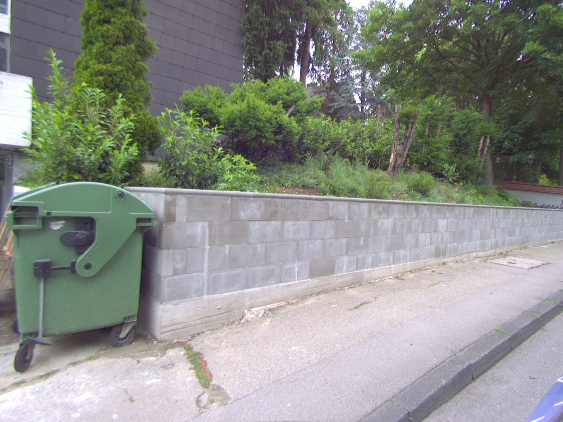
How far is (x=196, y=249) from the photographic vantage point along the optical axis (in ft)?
11.6

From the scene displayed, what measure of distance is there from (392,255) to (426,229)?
118 centimetres

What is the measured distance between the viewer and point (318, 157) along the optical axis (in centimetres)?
797

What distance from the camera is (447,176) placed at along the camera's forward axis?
42.0 feet

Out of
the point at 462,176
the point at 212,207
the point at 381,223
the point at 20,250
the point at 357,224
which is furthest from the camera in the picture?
the point at 462,176

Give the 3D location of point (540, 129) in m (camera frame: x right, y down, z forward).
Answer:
(12.12, -3.65, 16.08)

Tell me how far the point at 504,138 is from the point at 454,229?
12437 millimetres

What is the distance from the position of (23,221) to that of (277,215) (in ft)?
7.96

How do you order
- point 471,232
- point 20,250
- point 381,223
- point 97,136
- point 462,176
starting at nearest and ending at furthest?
point 20,250, point 97,136, point 381,223, point 471,232, point 462,176

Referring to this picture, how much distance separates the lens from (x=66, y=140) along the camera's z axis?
4402 mm

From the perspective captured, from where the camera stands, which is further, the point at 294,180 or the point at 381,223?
the point at 294,180

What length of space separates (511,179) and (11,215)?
28772 millimetres

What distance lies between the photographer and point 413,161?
12.1 meters

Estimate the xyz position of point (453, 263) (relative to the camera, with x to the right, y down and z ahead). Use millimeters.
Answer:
(3489, 1023, 7045)

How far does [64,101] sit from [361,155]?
838cm

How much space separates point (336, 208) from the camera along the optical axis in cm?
489

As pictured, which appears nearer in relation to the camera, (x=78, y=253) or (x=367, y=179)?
(x=78, y=253)

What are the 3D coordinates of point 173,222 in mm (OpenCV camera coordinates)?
(-1036, 107, 3372)

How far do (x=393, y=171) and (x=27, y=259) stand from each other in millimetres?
9720

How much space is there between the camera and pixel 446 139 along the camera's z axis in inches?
534

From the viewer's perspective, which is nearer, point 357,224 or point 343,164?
point 357,224

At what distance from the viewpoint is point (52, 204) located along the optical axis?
2700 millimetres

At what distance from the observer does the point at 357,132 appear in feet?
36.1
